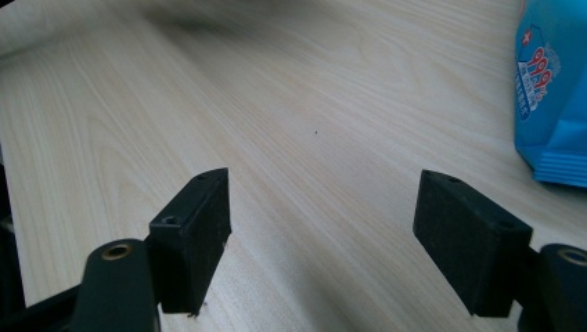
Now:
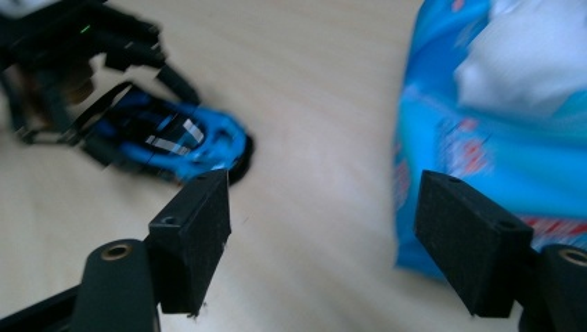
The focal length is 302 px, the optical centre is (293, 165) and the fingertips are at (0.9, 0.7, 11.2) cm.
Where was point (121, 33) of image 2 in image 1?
out of view
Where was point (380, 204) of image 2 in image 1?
[493, 114]
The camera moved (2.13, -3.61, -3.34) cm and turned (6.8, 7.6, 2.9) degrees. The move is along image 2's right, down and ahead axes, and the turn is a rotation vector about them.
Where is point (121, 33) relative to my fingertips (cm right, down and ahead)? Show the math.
In image 1: out of view, so can't triangulate
Depth ~ 22.9 cm
Right of the camera ~ -13.2 cm
Down from the camera ~ -10.1 cm
Offset = (right, down, depth) - fingertips = (-13.2, -10.1, 22.9) - (0.9, 0.7, 11.2) = (-14.1, -10.8, 11.7) cm
Is that point where the fingertips would close? no
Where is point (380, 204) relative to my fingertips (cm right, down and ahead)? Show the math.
In image 1: (493, 114)
Lens distortion: small
Without the rotation = (493, 114) rotated by (-6.8, -7.6, -2.9) degrees = (436, 144)
Shift in y = 144 - 204 = -60 px
Pixels from centre = 144 - 165 = -21 px
Depth = (focal length * move down - pixels from centre * move ahead) / shift = (302 * (-3.61) - (-21) * (-3.34)) / (-60) = (-1090.22 - 70.14) / (-60) = -1160.36 / (-60) = 19.3 cm
Right of the camera = (x - centre x) * depth / focal length = (380 - 293) * 19.3 / 302 = 5.6 cm
Down from the camera = (y - centre y) * depth / focal length = (204 - 165) * 19.3 / 302 = 2.5 cm
Offset = (right, down, depth) - fingertips = (5.6, 2.5, 19.3) - (0.9, 0.7, 11.2) = (4.7, 1.8, 8.1) cm
Is that point where the fingertips would close? no
